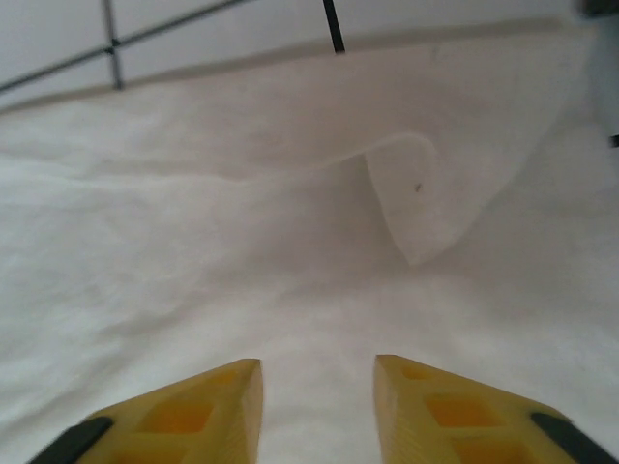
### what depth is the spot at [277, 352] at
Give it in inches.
Around 5.7 in

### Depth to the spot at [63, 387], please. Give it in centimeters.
Around 16.3 cm

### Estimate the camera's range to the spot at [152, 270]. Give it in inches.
Around 6.2 in

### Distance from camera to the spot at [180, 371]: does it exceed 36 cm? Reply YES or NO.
NO

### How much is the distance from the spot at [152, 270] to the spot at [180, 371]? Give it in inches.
Around 1.7 in

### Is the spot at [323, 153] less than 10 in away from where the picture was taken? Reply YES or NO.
YES

